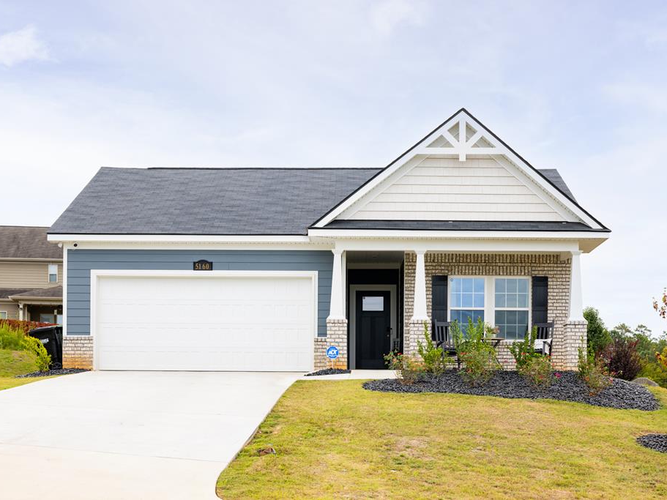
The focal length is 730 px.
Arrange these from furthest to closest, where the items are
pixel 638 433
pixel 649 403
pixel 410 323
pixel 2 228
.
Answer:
1. pixel 2 228
2. pixel 410 323
3. pixel 649 403
4. pixel 638 433

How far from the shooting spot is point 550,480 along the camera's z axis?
324 inches

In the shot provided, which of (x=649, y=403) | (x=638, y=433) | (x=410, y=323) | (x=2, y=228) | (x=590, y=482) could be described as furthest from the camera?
(x=2, y=228)

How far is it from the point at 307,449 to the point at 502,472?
2.31 metres

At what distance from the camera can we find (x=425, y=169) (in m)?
16.2

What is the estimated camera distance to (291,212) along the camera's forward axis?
58.5 ft

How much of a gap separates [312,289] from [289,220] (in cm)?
176

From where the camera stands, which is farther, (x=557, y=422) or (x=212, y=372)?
(x=212, y=372)

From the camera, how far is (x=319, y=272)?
16.8m

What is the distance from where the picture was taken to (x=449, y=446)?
30.6 ft

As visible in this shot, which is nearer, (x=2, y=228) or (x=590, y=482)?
(x=590, y=482)

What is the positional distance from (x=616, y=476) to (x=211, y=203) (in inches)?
483

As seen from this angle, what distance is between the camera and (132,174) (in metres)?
20.3

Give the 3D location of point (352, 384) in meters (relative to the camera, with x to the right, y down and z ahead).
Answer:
(0.35, 2.47, 13.45)

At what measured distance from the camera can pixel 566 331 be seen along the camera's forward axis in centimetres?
1565

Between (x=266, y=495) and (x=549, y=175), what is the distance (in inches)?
582

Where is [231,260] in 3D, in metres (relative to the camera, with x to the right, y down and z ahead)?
(-2.34, 0.25, 16.82)

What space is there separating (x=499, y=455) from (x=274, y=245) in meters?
8.85

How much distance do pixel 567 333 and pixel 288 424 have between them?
781cm

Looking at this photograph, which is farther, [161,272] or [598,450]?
[161,272]

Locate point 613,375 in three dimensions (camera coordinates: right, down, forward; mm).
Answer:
(5392, 2414, 14258)

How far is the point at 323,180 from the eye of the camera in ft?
66.3

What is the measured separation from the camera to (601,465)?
891 centimetres
